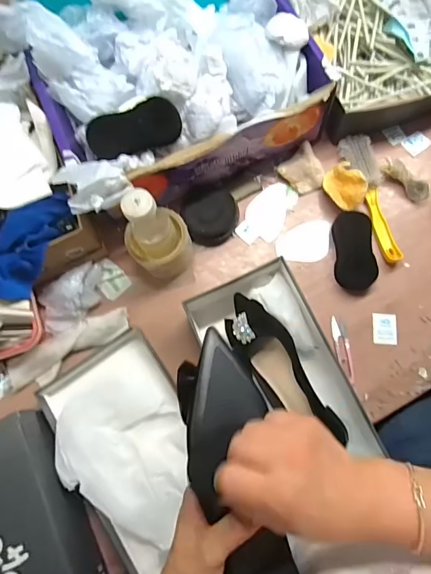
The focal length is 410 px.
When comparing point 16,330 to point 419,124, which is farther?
point 419,124

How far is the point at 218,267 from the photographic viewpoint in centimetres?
67.9

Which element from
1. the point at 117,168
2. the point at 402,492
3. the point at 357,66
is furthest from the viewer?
the point at 357,66

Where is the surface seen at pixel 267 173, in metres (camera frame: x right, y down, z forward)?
(0.095, -0.201, 0.689)

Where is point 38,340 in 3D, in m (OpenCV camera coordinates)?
(-0.247, 0.071, 0.627)

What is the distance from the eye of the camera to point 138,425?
2.006ft

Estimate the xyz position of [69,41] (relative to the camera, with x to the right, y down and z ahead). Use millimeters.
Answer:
(-199, -344, 560)

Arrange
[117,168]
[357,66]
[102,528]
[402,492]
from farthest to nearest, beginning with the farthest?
[357,66] → [102,528] → [117,168] → [402,492]

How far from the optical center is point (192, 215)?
0.639m

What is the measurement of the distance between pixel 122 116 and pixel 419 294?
1.723 ft

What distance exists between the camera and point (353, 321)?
0.625m

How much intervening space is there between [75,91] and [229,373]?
47.4 centimetres

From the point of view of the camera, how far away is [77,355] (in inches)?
25.38

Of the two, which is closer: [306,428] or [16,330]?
[306,428]

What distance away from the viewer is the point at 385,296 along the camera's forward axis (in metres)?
0.633

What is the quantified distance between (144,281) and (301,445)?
0.432 metres

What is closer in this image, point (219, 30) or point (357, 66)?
point (219, 30)

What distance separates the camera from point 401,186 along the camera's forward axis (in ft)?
2.179

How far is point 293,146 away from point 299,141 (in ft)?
0.046

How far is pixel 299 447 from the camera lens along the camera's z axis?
1.002ft

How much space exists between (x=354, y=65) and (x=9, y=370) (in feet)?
2.430

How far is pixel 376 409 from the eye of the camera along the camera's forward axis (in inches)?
23.59

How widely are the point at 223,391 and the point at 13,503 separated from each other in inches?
13.12
